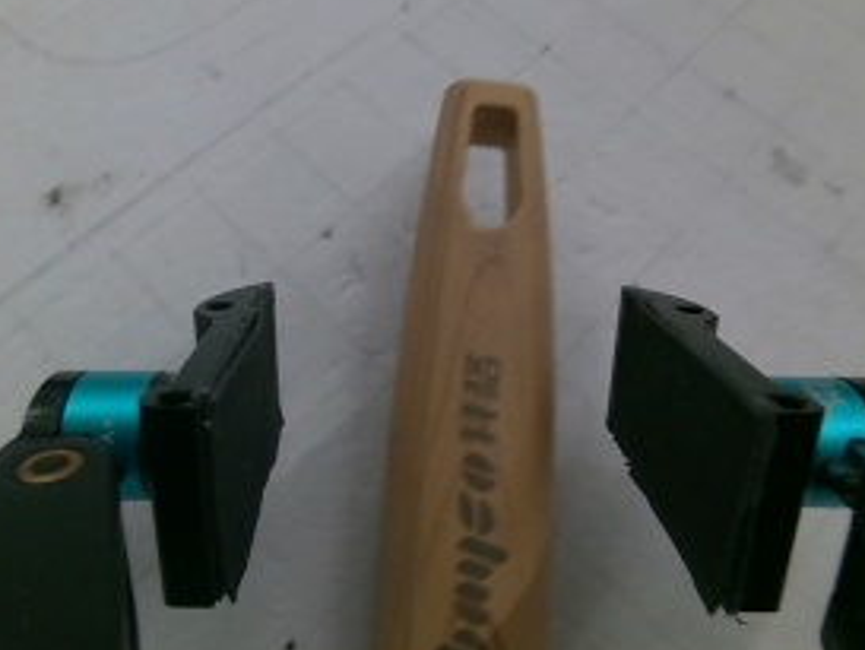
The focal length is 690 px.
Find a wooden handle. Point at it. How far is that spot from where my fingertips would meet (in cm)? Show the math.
Where the fingertips would meet: pixel (439, 349), depth ≈ 11.4 cm
Wooden handle: pixel (470, 401), depth ≈ 9.6 cm
Forward = object depth − fingertip depth = 9.6 − 11.4 = -1.8 cm
Right of the fingertips ≈ 0.3 cm
Down from the fingertips ≈ 0.6 cm
Total distance = √(forward² + right² + down²) = √((-1.8)² + 0.3² + 0.6²) = 1.9 cm
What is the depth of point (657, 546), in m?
0.110
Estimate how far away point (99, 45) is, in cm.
15.1
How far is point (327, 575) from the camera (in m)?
0.107
